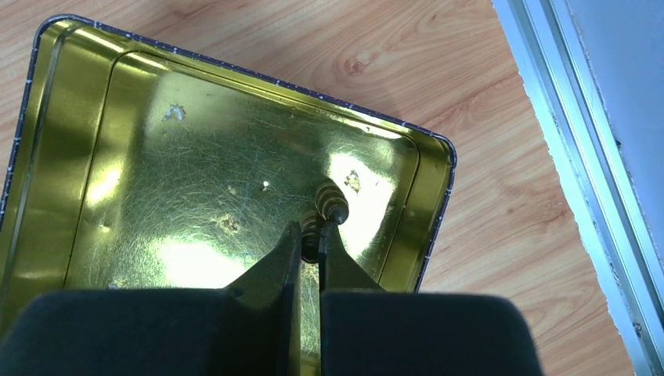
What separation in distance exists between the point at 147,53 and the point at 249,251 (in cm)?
11.7

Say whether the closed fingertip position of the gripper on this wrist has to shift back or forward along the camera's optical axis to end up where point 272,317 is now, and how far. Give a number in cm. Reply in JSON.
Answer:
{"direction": "back", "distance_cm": 10.3}

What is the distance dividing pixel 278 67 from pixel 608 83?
0.223 meters

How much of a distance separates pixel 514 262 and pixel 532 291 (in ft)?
0.073

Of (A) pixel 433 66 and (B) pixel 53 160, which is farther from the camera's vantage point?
(A) pixel 433 66

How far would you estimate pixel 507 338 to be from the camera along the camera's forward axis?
3.1 cm

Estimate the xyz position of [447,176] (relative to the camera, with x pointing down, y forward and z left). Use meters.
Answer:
(-0.005, 0.168, -0.059)

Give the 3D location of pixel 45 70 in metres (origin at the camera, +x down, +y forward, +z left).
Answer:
(-0.046, 0.133, 0.113)

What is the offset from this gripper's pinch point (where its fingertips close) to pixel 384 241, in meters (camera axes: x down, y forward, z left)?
(0.012, 0.045, -0.038)

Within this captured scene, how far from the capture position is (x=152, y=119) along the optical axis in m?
0.175

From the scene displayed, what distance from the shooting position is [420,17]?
0.595ft

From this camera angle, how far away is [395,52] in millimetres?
183

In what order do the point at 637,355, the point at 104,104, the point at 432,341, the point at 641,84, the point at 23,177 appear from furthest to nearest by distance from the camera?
the point at 637,355
the point at 641,84
the point at 104,104
the point at 23,177
the point at 432,341

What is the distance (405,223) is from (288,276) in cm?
11.6

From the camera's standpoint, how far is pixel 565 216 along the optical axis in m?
0.201

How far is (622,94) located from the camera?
0.733 feet

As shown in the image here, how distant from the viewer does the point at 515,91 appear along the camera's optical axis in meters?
0.189

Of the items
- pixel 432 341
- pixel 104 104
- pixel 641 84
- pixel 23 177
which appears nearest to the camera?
pixel 432 341

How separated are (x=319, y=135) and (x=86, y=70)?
113 mm

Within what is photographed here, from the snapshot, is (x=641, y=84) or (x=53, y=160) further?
(x=641, y=84)

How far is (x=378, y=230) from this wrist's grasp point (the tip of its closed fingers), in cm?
5.6

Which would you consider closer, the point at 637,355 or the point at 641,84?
the point at 641,84

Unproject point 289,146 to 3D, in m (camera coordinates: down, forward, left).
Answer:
(-0.022, 0.183, 0.021)

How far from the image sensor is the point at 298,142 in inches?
7.20

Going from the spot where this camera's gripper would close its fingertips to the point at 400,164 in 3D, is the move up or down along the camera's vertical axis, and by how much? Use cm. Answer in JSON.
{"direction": "up", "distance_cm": 3.2}

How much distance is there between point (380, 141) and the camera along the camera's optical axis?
184mm

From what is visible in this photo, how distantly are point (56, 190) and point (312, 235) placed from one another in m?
0.131
